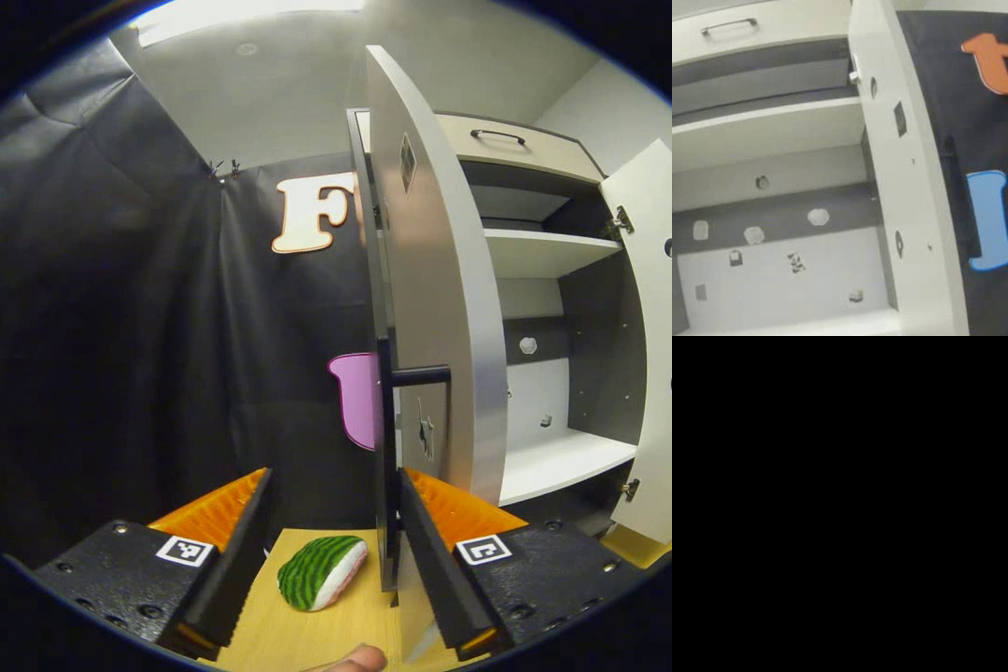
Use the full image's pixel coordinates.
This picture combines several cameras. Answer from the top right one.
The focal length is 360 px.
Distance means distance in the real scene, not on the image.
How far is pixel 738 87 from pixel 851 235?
1.620ft

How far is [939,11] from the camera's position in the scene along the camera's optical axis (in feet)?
3.842

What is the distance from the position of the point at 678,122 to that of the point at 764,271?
506mm

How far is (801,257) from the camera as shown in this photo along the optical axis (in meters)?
0.818

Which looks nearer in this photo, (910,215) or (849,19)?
(910,215)

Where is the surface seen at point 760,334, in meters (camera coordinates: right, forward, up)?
(-0.166, 0.630, -0.374)

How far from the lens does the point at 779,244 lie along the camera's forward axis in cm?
82.5

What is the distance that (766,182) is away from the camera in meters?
0.863

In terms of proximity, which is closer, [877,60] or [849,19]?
[877,60]

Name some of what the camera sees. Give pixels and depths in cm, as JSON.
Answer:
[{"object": "handle", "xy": [728, 26], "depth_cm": 64.6}, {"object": "shoe cabinet", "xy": [756, 137], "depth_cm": 72.9}]

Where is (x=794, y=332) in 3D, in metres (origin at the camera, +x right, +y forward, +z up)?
(-0.092, 0.621, -0.360)

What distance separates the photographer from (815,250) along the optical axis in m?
0.825

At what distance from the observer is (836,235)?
2.750 ft

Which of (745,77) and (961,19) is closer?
(745,77)

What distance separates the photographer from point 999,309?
35.18 inches

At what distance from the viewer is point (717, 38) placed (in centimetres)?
63.7

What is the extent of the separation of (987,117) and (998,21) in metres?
0.508

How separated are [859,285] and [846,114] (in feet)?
1.494
